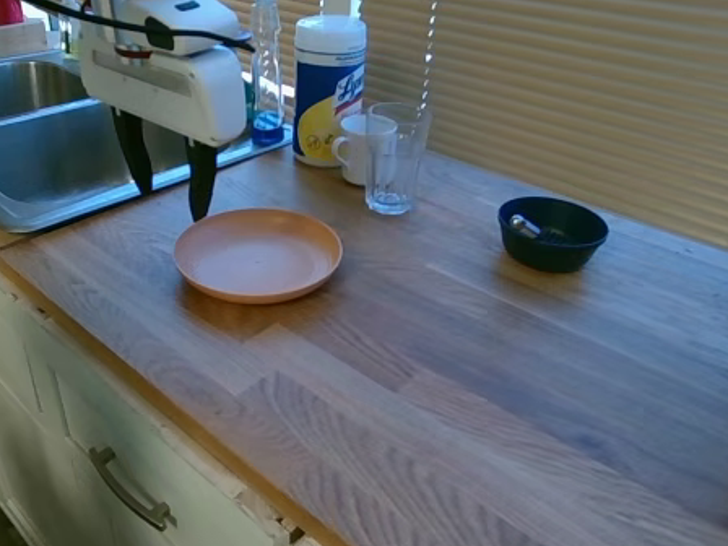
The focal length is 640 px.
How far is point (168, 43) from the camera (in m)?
0.505
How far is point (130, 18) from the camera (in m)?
0.513
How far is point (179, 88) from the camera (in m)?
0.548
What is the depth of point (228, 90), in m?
0.529
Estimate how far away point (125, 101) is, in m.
0.606
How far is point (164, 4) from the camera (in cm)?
51.4
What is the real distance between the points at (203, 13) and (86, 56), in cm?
15.9
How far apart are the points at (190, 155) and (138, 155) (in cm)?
9.7
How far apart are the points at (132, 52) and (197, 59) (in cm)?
7.4
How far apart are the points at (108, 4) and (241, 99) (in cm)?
13.0
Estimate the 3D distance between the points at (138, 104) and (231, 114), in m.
0.108
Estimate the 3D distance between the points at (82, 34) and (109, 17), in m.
0.096
